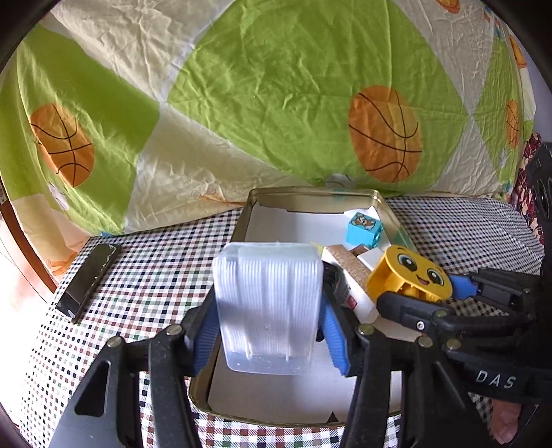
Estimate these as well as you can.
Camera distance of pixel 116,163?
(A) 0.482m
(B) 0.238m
B

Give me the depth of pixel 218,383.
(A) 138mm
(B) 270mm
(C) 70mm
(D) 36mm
A

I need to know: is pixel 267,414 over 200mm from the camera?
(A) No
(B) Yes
A

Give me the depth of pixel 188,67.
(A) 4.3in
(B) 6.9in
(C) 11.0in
B

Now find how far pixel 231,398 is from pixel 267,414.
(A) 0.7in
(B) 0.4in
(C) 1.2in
C

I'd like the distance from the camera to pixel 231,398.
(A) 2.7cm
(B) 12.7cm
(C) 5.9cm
B

